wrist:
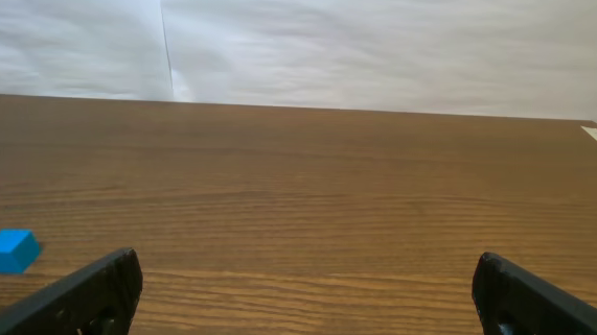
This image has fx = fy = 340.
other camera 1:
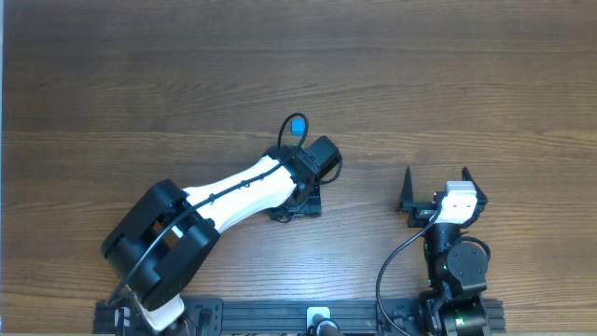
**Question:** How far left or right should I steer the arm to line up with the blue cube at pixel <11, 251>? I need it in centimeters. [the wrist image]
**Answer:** left 25.3 centimeters

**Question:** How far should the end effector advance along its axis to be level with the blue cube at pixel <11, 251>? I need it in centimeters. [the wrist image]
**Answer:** 14.1 centimeters

